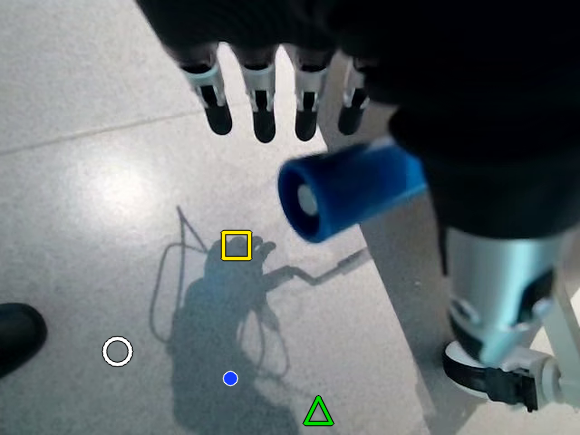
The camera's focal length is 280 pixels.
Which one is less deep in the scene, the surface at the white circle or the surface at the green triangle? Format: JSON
{"answer": "surface at the white circle"}
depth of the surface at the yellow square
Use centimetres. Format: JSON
{"answer_cm": 42.9}
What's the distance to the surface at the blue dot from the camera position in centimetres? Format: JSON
{"answer_cm": 38.9}
